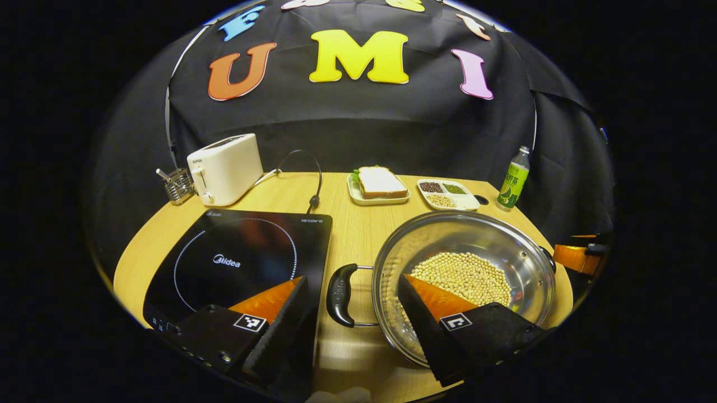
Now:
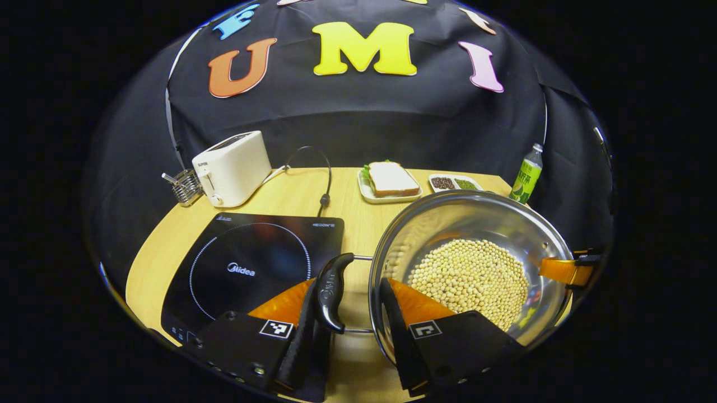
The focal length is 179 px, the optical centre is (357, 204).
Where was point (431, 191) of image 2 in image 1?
[420, 196]
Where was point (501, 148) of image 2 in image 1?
[490, 154]
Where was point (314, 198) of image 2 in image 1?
[304, 200]
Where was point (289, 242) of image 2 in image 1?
[278, 236]
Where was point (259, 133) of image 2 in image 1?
[253, 136]
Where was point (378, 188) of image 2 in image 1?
[367, 190]
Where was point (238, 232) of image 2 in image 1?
[227, 226]
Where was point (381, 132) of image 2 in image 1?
[372, 139]
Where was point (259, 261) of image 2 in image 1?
[246, 254]
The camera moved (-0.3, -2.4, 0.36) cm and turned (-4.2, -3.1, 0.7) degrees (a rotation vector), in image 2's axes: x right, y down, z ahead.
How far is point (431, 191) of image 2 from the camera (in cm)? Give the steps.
Match in image 1: (420, 196)
Lens distortion: small
Corrected for the turn = (420, 196) rotated by (4.2, 3.1, -0.7) degrees = (431, 182)
Disparity in y = 182 - 191 = -9 px, too small to triangulate
Depth by eye: about 40.1 cm
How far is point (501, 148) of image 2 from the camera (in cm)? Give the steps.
Match in image 1: (490, 154)
Lens distortion: too large to triangulate
Depth by eye: about 52.1 cm
